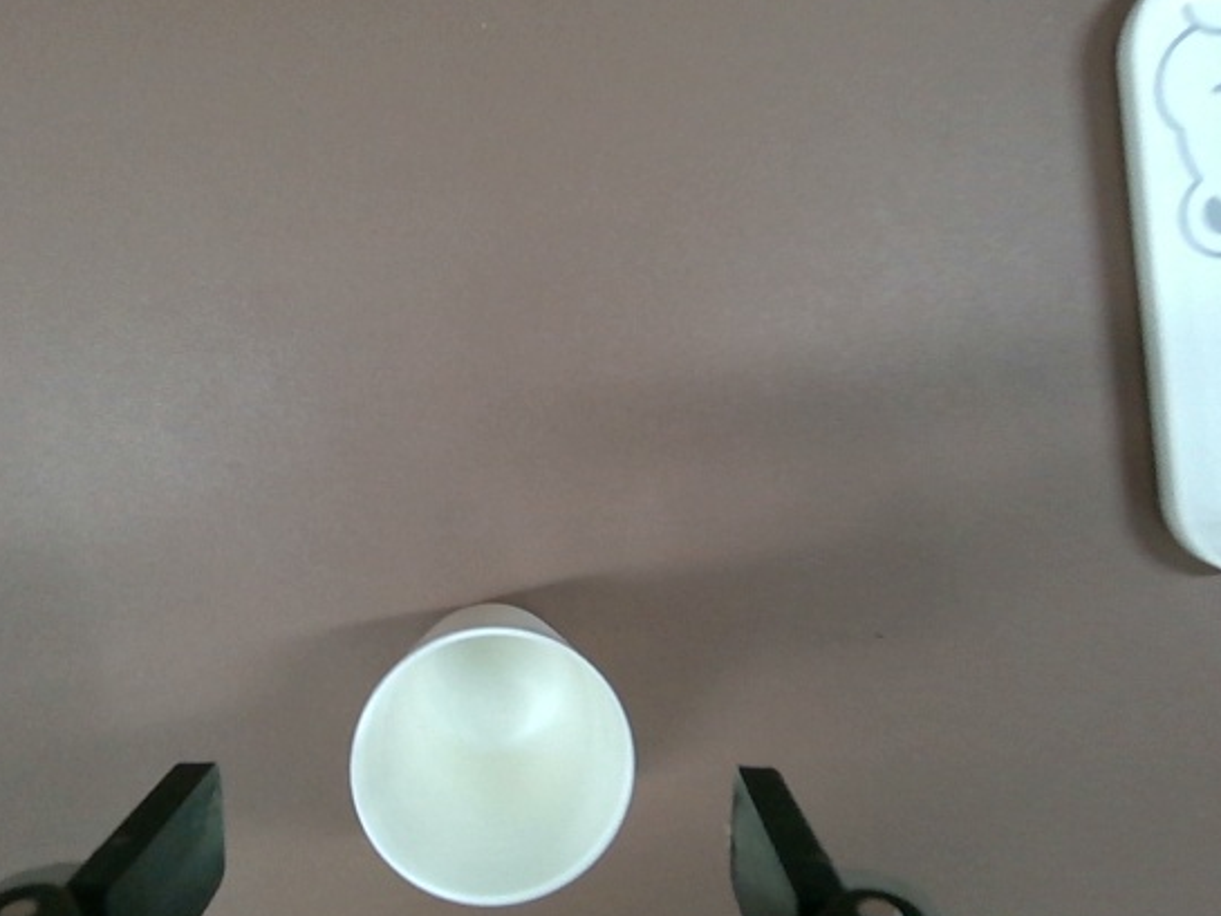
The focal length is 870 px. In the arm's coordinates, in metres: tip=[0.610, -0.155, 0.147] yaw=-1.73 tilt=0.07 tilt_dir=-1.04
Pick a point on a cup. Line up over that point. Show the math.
Cup: at (491, 764)
Spot straight below the gripper: (482, 641)
Gap right in the picture ≈ 0.002 m
Gap up in the picture ≈ -0.043 m
Picture right, in the arm's axes = (cos(yaw), sin(yaw)) = (cos(-1.73), sin(-1.73)) = (-0.159, -0.987)
Picture up, in the arm's axes = (-sin(yaw), cos(yaw)) = (0.987, -0.159)
Move = gap right × picture right + gap up × picture up = 0.002 × (-0.159, -0.987) + (-0.043) × (0.987, -0.159) = (-0.043, 0.005) m
Goal = tip + move = (0.610, -0.155) + (-0.043, 0.005) = (0.567, -0.150) m
Distance to move = √((-0.043)² + 0.005²) = 0.043 m
Lined up to begin with (within 0.02 m)? 0.043 ≥ 0.02, so no
